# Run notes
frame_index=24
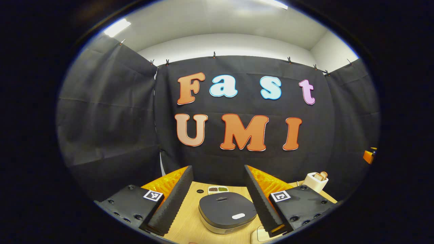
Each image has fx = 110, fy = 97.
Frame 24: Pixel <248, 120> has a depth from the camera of 31.8 inches.
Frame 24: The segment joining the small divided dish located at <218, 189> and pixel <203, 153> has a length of 14.6 inches.
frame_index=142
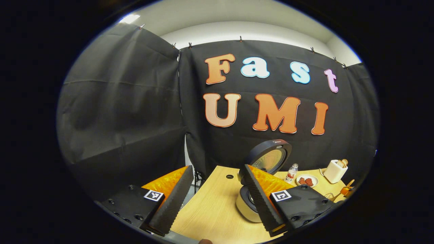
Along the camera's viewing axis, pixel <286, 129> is 28.6 inches out.
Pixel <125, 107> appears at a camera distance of 17.4 inches.
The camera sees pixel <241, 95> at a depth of 32.1 inches.
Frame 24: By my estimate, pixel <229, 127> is 33.0 inches from the camera.
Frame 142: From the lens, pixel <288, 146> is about 13.9 inches away.
